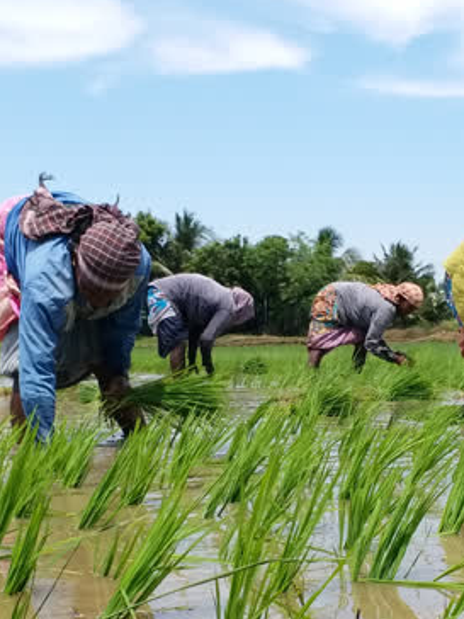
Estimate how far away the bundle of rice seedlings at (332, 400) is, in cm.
506.2
